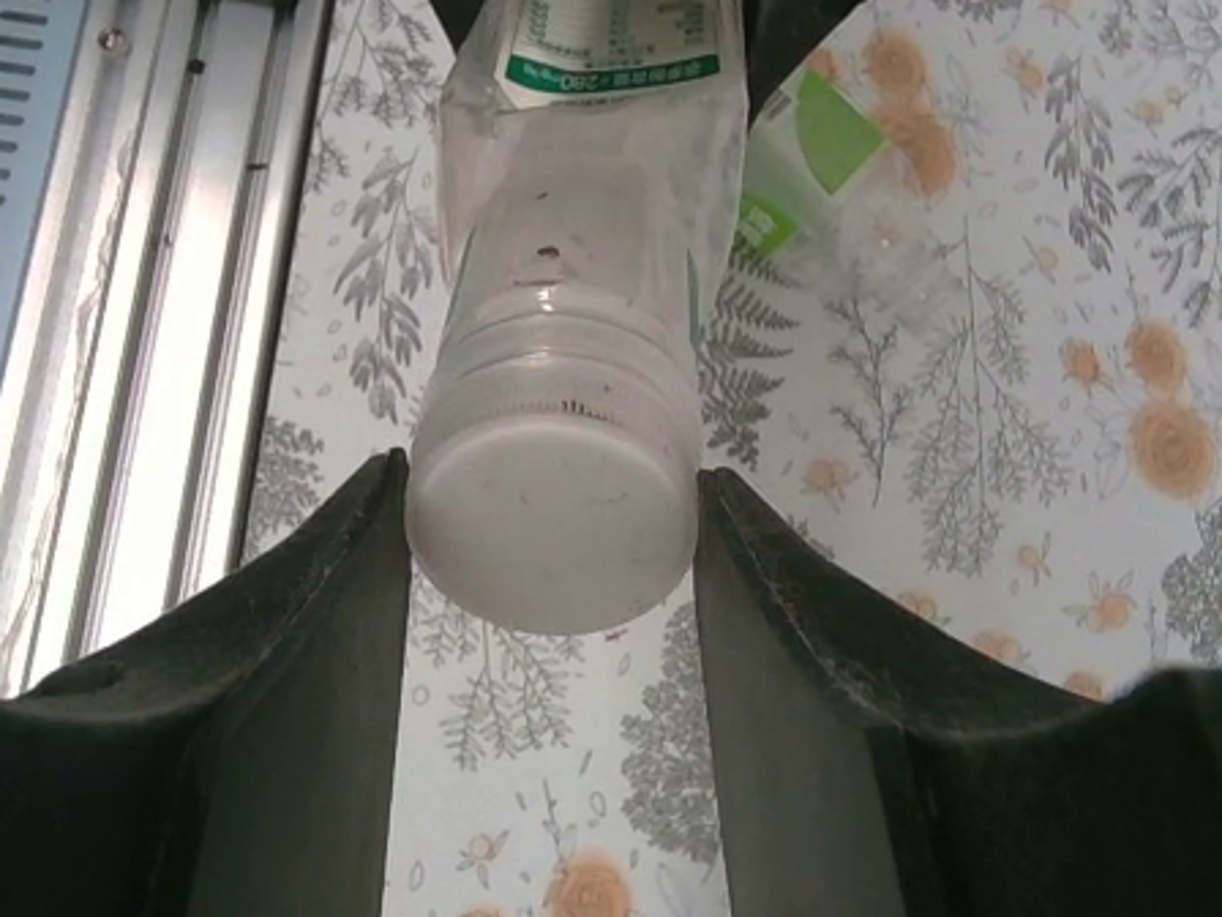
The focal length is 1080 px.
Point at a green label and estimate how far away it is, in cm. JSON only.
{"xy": [841, 137], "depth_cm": 40.3}
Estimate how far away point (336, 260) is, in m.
0.42
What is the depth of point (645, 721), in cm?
39.3
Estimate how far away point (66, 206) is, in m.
0.40
